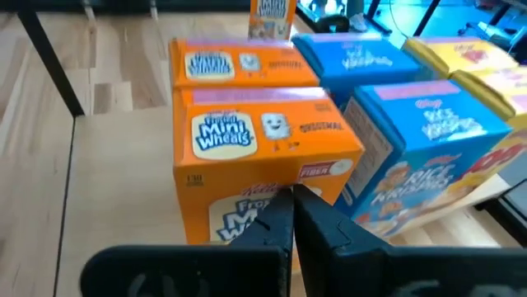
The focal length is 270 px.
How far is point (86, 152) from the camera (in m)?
0.232
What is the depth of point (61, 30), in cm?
43.4
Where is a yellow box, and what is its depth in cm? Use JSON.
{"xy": [449, 54], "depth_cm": 17.8}
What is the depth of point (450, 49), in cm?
18.3
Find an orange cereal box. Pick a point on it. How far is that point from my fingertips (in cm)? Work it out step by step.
Where the fingertips would meet: at (294, 194), depth ≈ 10.9 cm
Orange cereal box: at (264, 139), depth ≈ 9.9 cm
Ahead = object depth − fingertip depth = 9.9 − 10.9 = -1.0 cm
Right of the fingertips ≈ -1.2 cm
Down from the fingertips ≈ -2.2 cm
Distance = √(ahead² + right² + down²) = √((-1.0)² + (-1.2)² + (-2.2)²) = 2.7 cm
